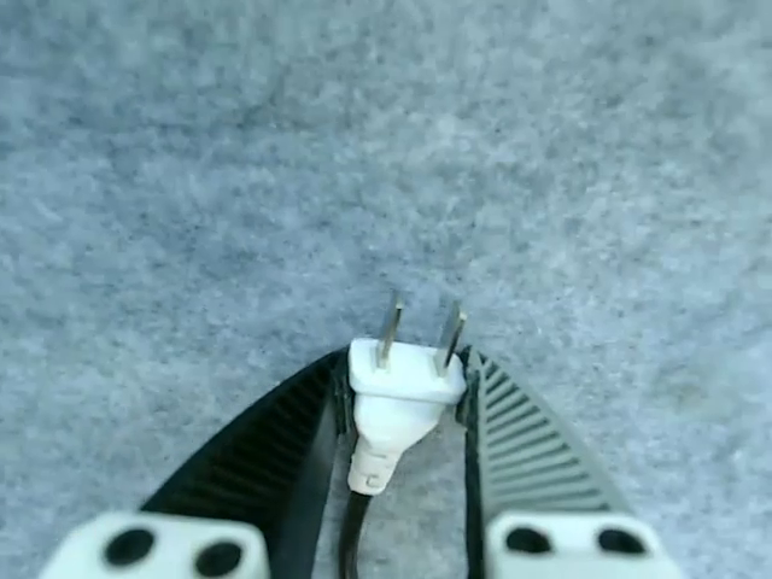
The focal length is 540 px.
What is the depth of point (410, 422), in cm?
11.9
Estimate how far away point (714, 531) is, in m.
0.150
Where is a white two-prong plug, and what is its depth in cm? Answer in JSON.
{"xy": [405, 385], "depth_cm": 11.5}
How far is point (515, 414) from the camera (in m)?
0.102
